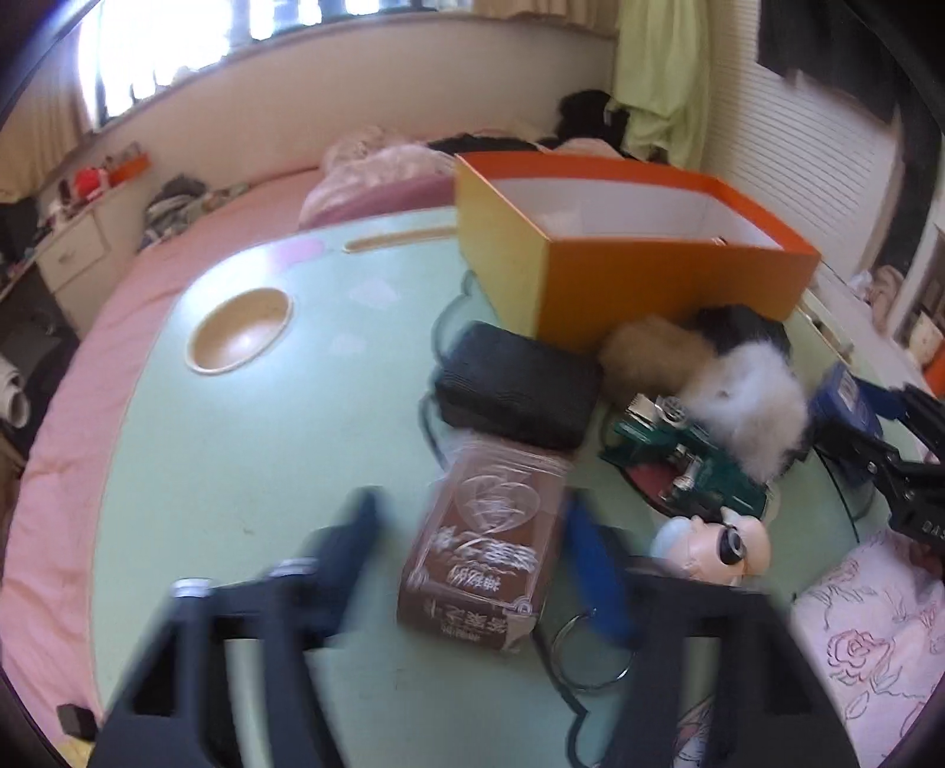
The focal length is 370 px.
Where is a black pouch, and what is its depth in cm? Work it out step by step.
Pixel: (500, 382)
Endpoints: (441, 365), (590, 415)
Size in the image = sqrt((590 - 441)^2 + (415 - 365)^2) = 157 px
Actual size ≈ 5.3 cm
Depth = focal length * actual size / size in the image = 370 * 5.3 / 157 = 12.5 cm
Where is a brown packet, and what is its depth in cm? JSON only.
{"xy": [480, 563], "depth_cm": 9.1}
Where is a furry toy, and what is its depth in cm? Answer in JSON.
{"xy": [746, 398], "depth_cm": 9.1}
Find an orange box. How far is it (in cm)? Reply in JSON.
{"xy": [576, 246], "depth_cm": 11.0}
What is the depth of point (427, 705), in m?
0.081
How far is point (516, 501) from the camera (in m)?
0.103
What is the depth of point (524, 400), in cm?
11.6
